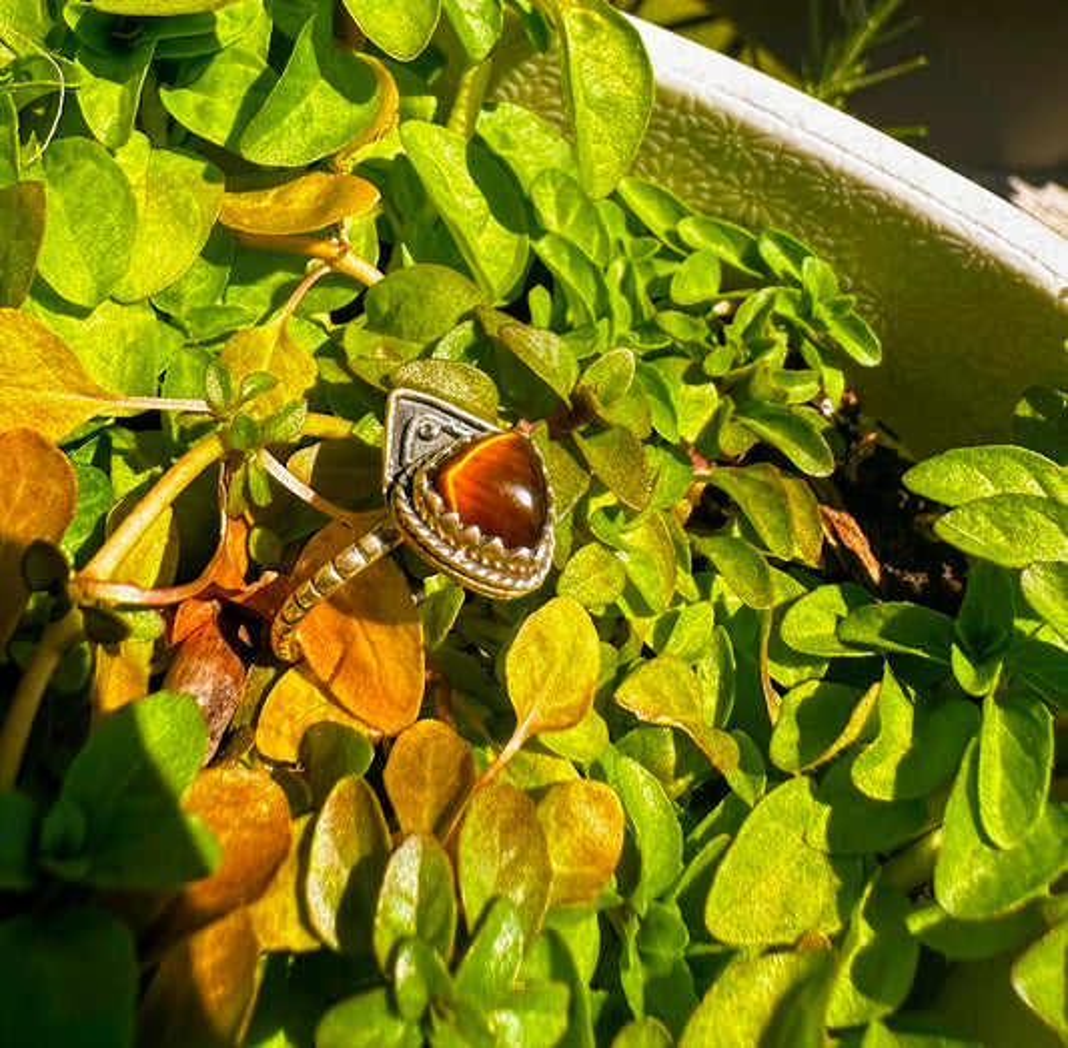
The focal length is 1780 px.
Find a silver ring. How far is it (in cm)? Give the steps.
Pixel: (445, 509)
Opposite edges: (271, 630), (540, 453)
Apparent size = sqrt((540 - 271)**2 + (630 - 453)**2) = 322 px
Real size ~ 2.4 cm
Depth = focal length * real size / apparent size = 1780 * 2.4 / 322 = 13.3 cm
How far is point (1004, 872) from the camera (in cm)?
14.2
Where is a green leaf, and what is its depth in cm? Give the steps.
Pixel: (143, 794)
Opposite edges: (139, 886), (147, 696)
Apparent size = sqrt((147 - 139)**2 + (886 - 696)**2) = 190 px
Real size ~ 1.4 cm
Depth = focal length * real size / apparent size = 1780 * 1.4 / 190 = 13.1 cm
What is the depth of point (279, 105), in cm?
15.3
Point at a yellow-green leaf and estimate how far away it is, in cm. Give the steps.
Pixel: (297, 203)
Opposite edges: (219, 213), (377, 193)
Apparent size = sqrt((377 - 219)**2 + (213 - 193)**2) = 159 px
Real size ~ 1.4 cm
Depth = focal length * real size / apparent size = 1780 * 1.4 / 159 = 15.7 cm
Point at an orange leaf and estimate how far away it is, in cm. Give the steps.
Pixel: (365, 640)
Opposite edges: (331, 526), (395, 734)
Apparent size = sqrt((395 - 331)**2 + (734 - 526)**2) = 218 px
Real size ~ 1.8 cm
Depth = focal length * real size / apparent size = 1780 * 1.8 / 218 = 14.7 cm
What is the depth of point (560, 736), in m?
0.152
